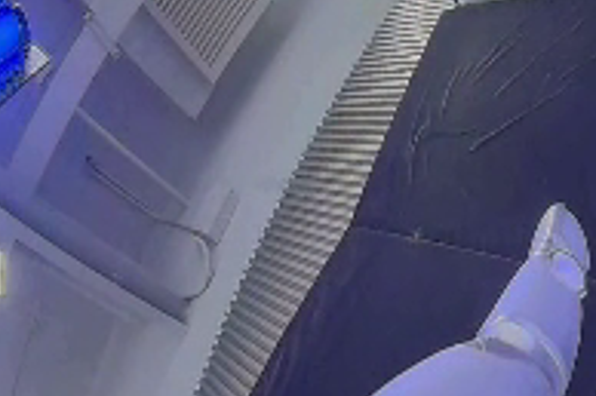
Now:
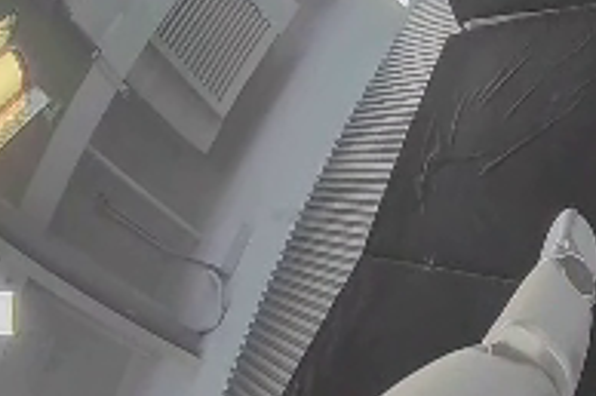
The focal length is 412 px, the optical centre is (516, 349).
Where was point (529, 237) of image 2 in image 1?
[518, 216]
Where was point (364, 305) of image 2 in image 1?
[350, 274]
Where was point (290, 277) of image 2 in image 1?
[278, 246]
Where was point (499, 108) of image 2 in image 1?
[490, 86]
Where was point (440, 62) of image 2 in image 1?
[434, 37]
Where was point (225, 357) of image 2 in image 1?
[211, 323]
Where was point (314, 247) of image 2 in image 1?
[303, 216]
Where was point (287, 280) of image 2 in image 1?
[275, 248]
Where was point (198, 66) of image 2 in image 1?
[190, 30]
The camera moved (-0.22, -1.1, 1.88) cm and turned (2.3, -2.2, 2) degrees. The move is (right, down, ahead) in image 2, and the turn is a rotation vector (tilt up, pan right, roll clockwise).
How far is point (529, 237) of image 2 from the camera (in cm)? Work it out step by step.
Same point in image 1: (518, 216)
Lens distortion: too large to triangulate
Depth: about 88.3 cm
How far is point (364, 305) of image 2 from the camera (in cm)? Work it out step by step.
Same point in image 1: (350, 274)
Lens distortion: too large to triangulate
Depth: about 103.3 cm
